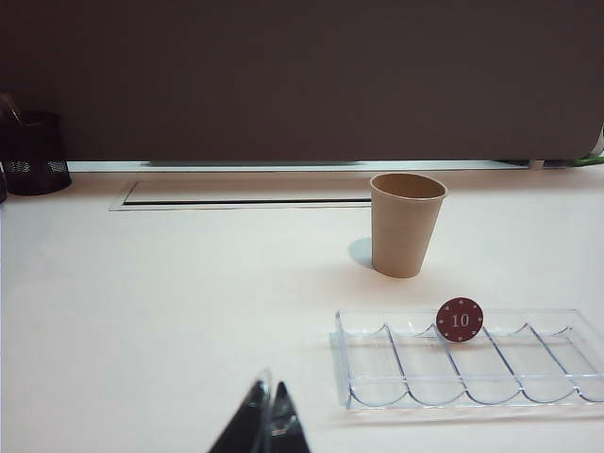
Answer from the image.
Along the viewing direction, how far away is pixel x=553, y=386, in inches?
12.2 inches
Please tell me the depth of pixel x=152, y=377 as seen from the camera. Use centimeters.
30.9 centimeters
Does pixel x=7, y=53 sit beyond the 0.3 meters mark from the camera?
yes
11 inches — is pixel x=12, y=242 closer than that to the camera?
no
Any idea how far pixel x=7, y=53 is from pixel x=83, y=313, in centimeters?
44.1 centimeters
